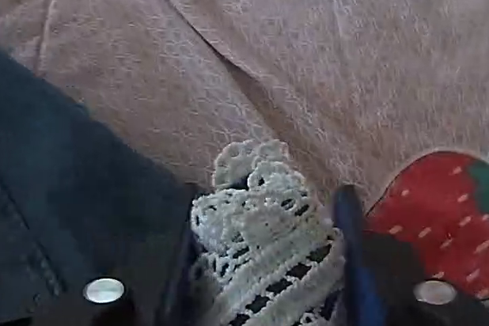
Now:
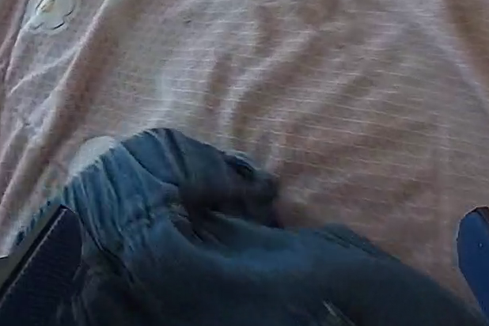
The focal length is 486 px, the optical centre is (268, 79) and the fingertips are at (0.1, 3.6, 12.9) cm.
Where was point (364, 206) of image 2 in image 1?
out of view
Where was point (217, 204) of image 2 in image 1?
out of view
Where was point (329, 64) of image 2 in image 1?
out of view
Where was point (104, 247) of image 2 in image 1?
out of view
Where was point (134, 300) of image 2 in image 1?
out of view
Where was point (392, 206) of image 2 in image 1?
[5, 9]
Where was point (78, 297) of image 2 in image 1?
out of view
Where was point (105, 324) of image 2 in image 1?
out of view
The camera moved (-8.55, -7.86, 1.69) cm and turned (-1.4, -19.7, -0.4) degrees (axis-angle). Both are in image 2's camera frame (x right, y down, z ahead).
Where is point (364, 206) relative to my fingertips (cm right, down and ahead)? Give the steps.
Same point in image 1: out of view, so can't triangulate
Depth ≈ 17.4 cm
Right of the camera ≈ 3.6 cm
Down from the camera ≈ 4.7 cm
From the fingertips = (right, down, depth) − fingertips = (3.6, 4.7, 17.4) − (0.1, 3.6, 12.9) = (3.5, 1.1, 4.5) cm
Is that point where the fingertips would close? no
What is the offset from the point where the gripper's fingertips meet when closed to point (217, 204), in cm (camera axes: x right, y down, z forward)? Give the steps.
Same point in image 1: out of view, so can't triangulate
Depth ≈ 13.8 cm
Right of the camera ≈ -1.5 cm
Down from the camera ≈ 3.7 cm
From the fingertips = (right, down, depth) − fingertips = (-1.5, 3.7, 13.8) − (0.1, 3.6, 12.9) = (-1.6, 0.1, 0.9) cm
Is that point where the fingertips would close? maybe
